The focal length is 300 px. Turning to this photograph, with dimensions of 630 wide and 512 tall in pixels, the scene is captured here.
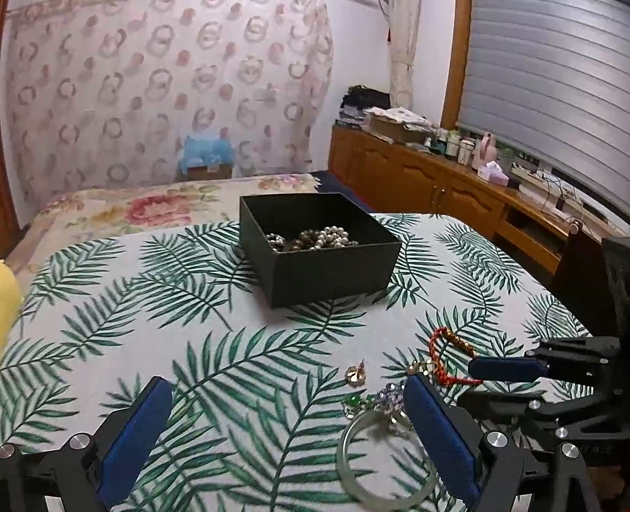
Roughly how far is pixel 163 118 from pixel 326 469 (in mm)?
2119

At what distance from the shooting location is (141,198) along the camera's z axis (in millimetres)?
1118

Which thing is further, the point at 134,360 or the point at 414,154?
the point at 414,154

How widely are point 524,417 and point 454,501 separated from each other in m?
0.070

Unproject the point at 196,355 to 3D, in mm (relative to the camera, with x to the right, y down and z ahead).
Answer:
(-87, 72, 199)

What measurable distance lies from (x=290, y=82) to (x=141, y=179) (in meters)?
1.258

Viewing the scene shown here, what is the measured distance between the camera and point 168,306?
237 millimetres

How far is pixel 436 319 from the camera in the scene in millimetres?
278

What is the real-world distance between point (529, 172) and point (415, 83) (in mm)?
1093

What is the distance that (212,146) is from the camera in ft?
6.245

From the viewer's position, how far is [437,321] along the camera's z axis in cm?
27.5

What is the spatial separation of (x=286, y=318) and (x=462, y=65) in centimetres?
219.0

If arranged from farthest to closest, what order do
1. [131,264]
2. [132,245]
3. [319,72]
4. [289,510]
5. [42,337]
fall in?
[319,72] > [132,245] > [131,264] > [42,337] > [289,510]

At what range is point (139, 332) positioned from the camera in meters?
0.207

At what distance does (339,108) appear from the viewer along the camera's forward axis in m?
2.218

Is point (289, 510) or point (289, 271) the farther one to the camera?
point (289, 271)

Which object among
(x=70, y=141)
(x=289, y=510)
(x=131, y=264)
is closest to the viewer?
(x=289, y=510)

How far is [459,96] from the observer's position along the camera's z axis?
169.8 cm

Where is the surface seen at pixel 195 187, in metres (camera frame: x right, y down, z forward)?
(-0.535, -0.324, 1.269)

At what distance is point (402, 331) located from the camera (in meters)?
0.257

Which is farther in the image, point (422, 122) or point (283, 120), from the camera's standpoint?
point (283, 120)

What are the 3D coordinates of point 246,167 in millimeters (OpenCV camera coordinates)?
(-490, -666, 2116)

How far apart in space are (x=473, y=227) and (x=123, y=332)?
149.6 cm
